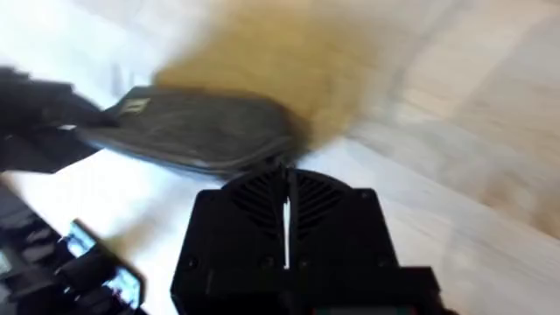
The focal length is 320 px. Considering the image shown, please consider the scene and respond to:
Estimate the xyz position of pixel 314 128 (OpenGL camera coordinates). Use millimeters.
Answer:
(28, 23, -293)

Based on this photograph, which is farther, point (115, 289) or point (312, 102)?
point (115, 289)

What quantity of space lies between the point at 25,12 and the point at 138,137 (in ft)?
1.328

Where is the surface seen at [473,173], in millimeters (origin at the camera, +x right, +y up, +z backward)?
(140, -15, -236)

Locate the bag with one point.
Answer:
(193, 131)

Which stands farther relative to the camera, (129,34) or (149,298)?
(149,298)

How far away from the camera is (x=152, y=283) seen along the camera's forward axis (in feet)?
1.720

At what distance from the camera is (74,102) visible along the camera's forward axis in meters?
0.311

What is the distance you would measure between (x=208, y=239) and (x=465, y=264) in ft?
0.747

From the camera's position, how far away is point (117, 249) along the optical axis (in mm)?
555

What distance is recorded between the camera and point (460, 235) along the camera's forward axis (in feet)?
0.830

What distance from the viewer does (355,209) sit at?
136mm

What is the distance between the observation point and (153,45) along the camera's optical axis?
37.3 cm

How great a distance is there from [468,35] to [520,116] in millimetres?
64

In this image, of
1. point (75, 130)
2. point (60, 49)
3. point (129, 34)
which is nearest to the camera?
point (75, 130)

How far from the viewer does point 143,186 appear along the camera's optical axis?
459 mm

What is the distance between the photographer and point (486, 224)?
0.791ft

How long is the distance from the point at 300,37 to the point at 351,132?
0.307ft
